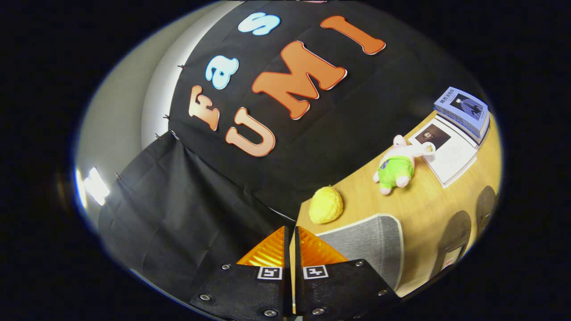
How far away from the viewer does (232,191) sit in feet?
3.246

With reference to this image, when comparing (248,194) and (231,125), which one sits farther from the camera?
(248,194)

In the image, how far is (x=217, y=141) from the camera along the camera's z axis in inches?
35.51

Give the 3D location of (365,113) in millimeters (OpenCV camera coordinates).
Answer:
(337, -273, 549)

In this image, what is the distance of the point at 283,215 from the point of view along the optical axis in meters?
1.153

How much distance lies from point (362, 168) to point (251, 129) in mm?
630

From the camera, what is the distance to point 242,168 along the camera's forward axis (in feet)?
3.307

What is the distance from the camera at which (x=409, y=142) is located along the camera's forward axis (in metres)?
0.446

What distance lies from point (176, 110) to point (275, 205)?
1.217 m

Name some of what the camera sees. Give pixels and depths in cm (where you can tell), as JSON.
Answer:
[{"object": "yellow plush", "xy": [326, 205], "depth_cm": 52.5}, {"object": "table", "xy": [428, 200]}]

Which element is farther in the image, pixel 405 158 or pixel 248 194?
pixel 248 194

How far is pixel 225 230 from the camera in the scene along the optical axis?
0.822m

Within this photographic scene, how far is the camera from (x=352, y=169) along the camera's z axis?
2.489 ft

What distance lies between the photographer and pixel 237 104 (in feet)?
2.266

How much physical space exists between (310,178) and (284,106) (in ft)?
1.637

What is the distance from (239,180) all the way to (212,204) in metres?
0.312

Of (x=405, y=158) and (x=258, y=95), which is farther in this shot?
(x=258, y=95)

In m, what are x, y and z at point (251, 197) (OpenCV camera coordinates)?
(-0.288, 0.276, 1.075)
